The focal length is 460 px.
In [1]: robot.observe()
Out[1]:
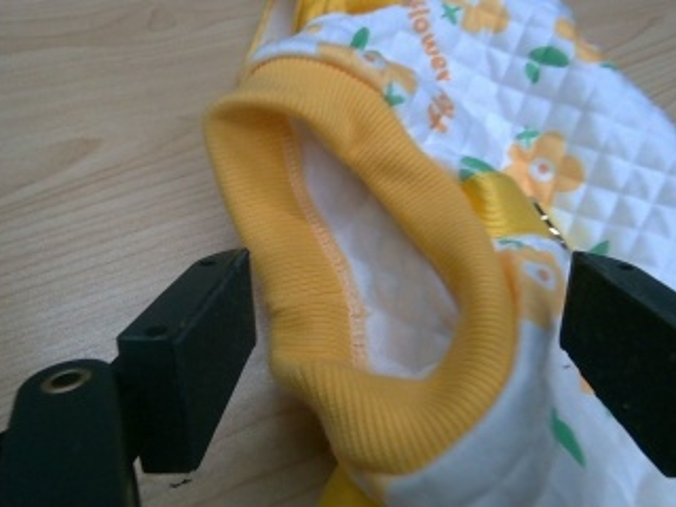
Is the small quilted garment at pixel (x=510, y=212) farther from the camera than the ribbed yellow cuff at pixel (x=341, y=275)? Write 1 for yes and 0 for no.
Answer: 0
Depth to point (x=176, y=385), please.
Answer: 67 mm
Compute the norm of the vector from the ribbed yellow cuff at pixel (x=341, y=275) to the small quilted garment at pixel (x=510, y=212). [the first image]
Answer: 47 mm
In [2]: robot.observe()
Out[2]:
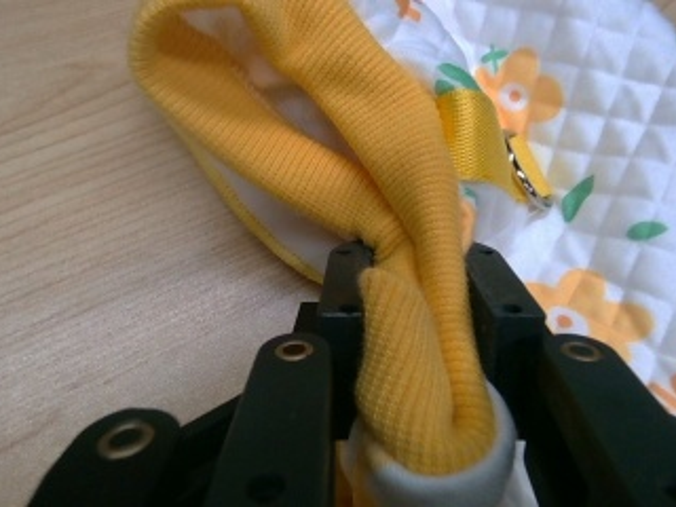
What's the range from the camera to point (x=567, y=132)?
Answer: 125 mm
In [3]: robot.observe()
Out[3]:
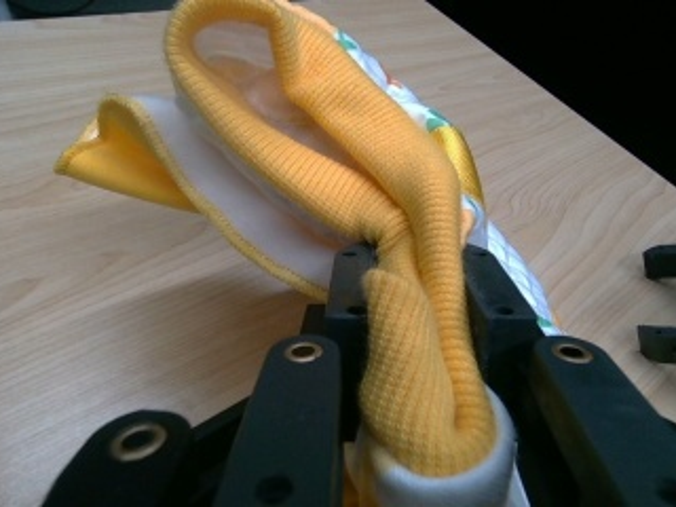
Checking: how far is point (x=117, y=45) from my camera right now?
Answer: 352 mm
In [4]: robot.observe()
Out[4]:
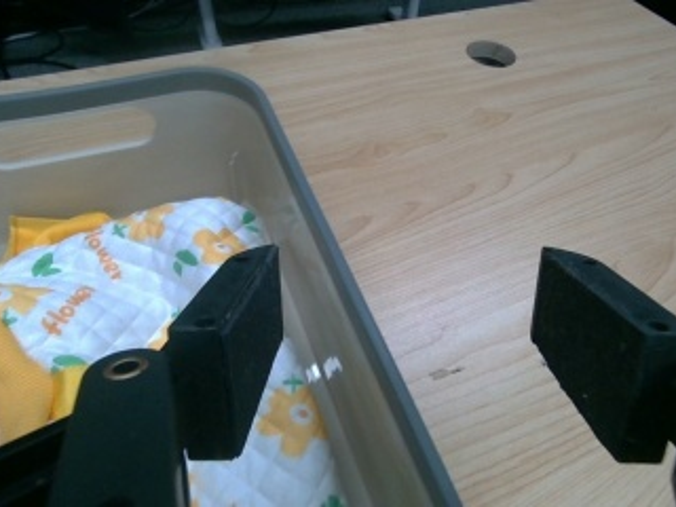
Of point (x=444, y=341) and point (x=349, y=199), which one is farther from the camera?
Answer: point (x=349, y=199)
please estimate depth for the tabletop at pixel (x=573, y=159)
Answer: 347 mm
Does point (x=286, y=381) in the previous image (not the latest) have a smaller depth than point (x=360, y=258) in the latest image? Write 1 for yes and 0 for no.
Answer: 1
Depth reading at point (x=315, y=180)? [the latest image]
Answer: 322 mm
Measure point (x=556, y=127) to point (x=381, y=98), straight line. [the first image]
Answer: 72 mm
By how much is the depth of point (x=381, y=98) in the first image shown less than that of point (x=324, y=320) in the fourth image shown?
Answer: 68 mm
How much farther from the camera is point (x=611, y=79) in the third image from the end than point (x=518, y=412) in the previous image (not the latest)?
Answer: 42 mm
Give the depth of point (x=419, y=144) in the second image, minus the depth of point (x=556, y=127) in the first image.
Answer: -73 mm
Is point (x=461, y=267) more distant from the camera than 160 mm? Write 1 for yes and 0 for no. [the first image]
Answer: 0
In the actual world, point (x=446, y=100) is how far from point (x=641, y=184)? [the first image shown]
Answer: 72 mm
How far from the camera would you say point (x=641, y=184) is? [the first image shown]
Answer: 144 mm
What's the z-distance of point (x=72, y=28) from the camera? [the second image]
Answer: 148 mm
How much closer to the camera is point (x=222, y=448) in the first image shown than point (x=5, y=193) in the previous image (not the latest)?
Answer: 129 mm
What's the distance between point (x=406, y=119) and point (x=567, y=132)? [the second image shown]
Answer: 67 mm
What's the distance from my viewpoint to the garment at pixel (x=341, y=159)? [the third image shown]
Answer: 119 mm
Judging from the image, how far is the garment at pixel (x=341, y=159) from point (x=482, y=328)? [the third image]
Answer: 60 mm
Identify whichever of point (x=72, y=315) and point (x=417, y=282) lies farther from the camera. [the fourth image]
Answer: point (x=417, y=282)
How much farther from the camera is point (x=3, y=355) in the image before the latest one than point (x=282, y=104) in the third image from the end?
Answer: 103 mm
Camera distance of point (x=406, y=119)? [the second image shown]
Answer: 84 mm
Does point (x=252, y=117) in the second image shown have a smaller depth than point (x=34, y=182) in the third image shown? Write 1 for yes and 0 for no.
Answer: 1
